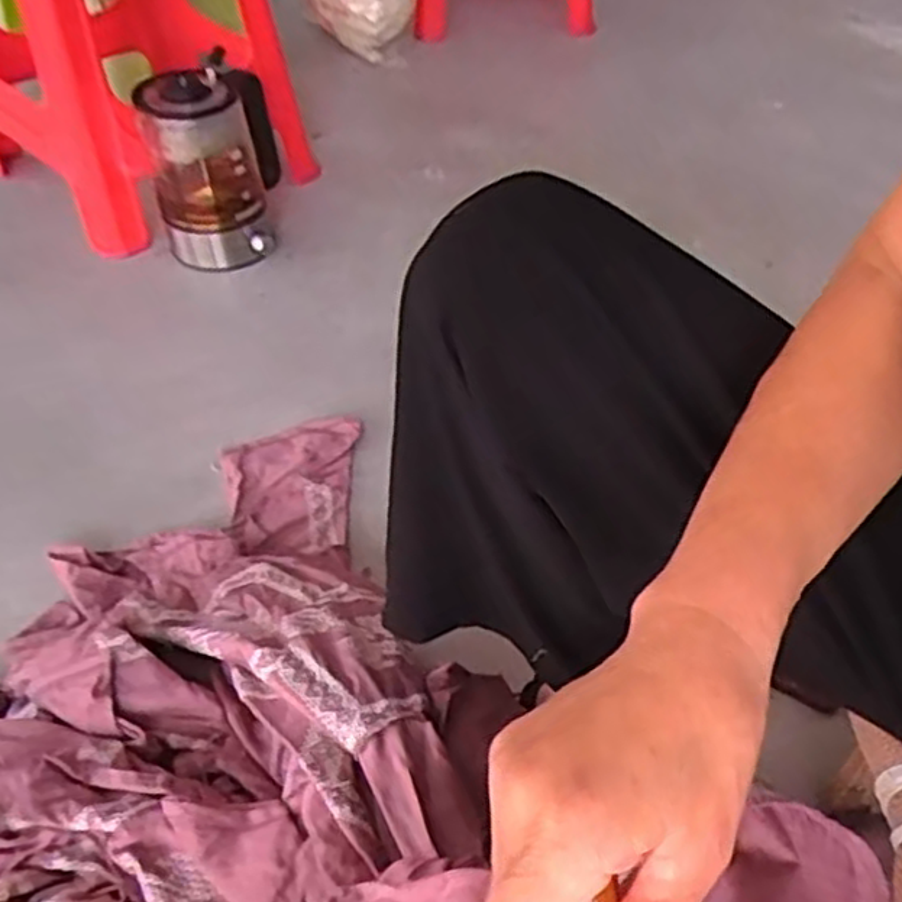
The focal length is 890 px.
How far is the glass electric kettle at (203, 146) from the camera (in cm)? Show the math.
Endpoints: (187, 68), (237, 270)
Real size ≈ 26.3 cm
Apparent size = √((237 − 187)² + (270 − 68)²) = 208 px
Distance from the camera = focal length × real size / apparent size = 890 × 26.3 / 208 = 112.5 cm
